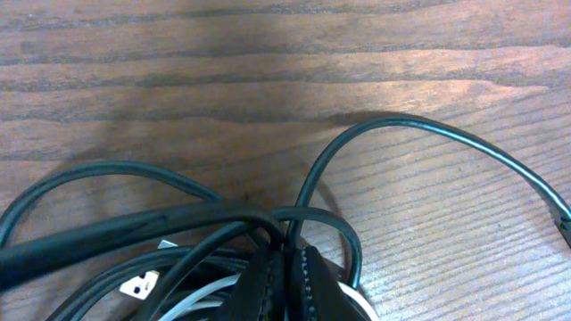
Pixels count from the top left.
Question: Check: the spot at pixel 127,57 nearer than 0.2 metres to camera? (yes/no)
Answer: Yes.

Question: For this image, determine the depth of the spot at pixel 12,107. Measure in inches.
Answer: Maybe 4.2 inches.

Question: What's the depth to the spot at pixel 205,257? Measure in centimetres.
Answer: Depth: 10.6 centimetres.

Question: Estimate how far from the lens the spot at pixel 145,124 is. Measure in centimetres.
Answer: It's about 11.5 centimetres away.

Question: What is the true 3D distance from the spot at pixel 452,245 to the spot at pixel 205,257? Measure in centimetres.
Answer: 11.4 centimetres or so.

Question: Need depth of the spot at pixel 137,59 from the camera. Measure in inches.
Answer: Estimated at 4.5 inches.

